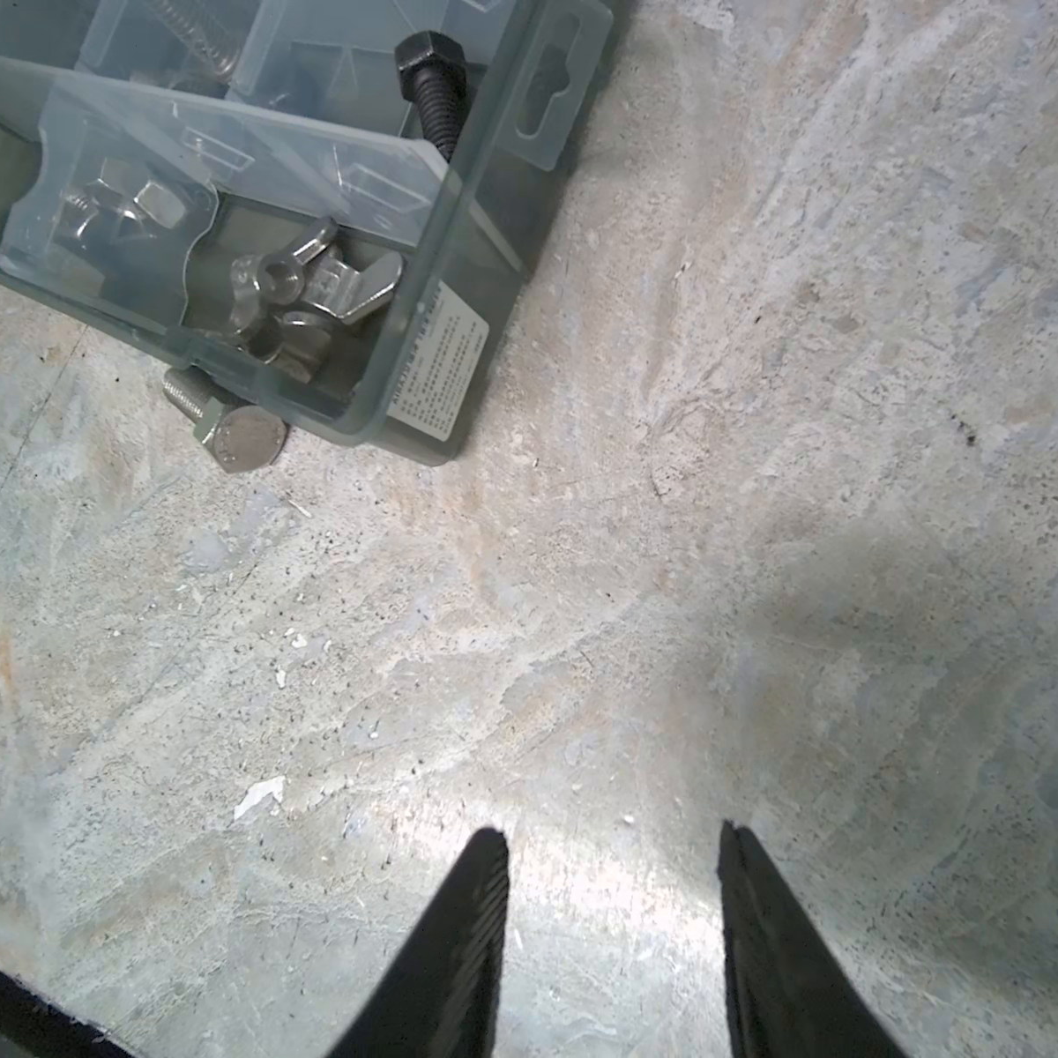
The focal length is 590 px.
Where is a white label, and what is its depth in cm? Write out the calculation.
Location: (457, 332)
Edge pixels: (416, 428), (466, 303)
Size in pixels = √((466 − 416)² + (428 − 303)²) = 135 px
Physical size ≈ 3.5 cm
Distance = focal length × physical size / size in pixels = 590 × 3.5 / 135 = 15.3 cm
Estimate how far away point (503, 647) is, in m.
0.17
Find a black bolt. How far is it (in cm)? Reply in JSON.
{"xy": [428, 56], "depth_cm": 18.7}
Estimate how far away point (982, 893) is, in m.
0.13
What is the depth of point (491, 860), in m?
0.08
